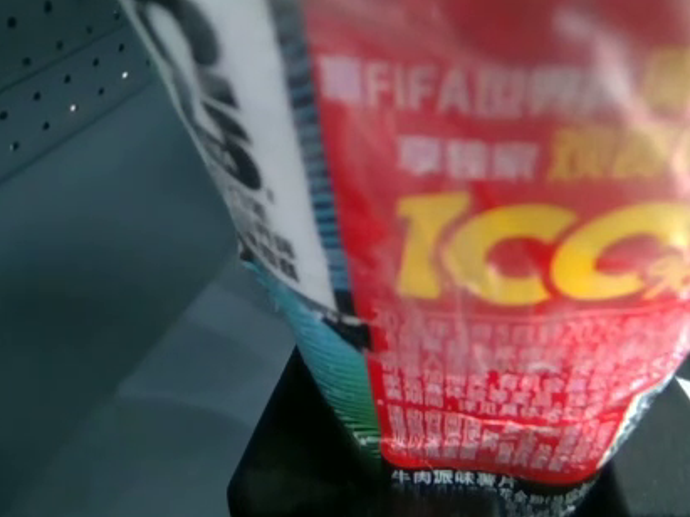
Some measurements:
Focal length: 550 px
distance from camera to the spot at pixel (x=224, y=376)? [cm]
31.9 cm

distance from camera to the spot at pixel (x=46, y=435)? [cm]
28.6 cm

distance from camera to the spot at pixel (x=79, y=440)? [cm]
28.6 cm

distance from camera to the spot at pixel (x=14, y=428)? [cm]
28.6 cm

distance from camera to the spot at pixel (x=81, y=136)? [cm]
41.7 cm

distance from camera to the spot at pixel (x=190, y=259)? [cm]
36.9 cm

